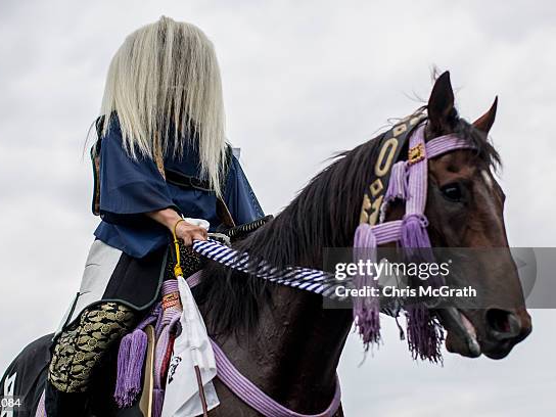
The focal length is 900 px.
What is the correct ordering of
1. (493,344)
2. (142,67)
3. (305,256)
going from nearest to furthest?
(493,344) < (305,256) < (142,67)

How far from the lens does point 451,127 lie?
4.50 m

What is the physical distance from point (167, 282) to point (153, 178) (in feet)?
2.07

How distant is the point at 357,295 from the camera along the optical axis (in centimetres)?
448

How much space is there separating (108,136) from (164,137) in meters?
0.35

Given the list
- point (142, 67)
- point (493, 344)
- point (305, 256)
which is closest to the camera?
point (493, 344)

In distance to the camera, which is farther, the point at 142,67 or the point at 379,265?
the point at 142,67

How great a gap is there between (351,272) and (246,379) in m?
0.79

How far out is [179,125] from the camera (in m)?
5.74

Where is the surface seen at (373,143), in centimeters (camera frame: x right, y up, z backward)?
(50, 34, -476)

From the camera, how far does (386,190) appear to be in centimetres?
448

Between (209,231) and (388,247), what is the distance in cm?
171

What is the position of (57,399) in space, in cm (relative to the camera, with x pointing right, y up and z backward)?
(-129, -112, -528)

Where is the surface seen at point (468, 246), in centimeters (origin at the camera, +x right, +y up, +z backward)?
(89, -18, -421)

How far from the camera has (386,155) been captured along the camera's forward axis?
460 cm

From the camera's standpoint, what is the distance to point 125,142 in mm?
5415

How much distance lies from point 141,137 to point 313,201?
49.2 inches

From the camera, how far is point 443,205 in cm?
430

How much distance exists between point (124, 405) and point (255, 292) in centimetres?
95

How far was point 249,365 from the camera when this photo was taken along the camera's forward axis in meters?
4.76

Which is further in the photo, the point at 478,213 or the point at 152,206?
the point at 152,206

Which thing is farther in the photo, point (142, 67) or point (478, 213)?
point (142, 67)

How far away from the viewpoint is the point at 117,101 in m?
5.68
